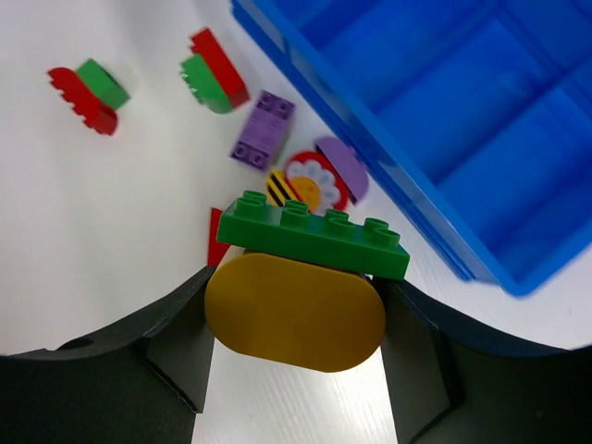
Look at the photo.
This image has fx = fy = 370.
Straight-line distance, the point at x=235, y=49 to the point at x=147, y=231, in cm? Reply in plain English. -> Somewhere around 18.9cm.
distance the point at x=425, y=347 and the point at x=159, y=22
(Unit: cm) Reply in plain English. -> I'd say 38.1cm.
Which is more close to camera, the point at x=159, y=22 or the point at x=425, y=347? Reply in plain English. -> That would be the point at x=425, y=347.
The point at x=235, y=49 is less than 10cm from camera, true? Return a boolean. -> false
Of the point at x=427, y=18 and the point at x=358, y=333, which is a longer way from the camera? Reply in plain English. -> The point at x=427, y=18 is the farther one.
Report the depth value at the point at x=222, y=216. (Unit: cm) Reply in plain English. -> 11.5cm from the camera.
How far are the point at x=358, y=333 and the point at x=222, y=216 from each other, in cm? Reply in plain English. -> ~5.9cm
